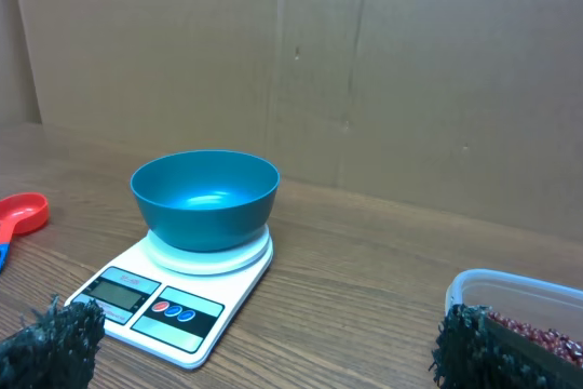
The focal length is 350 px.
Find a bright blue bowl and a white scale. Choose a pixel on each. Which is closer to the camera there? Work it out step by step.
Bright blue bowl: pixel (204, 189), depth: about 47.7 cm
White scale: pixel (171, 292), depth: about 34.2 cm
Comparison: 34.2 < 47.7
Closer: white scale
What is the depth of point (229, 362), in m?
0.298
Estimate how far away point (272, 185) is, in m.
0.416
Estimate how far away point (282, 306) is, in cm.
36.2
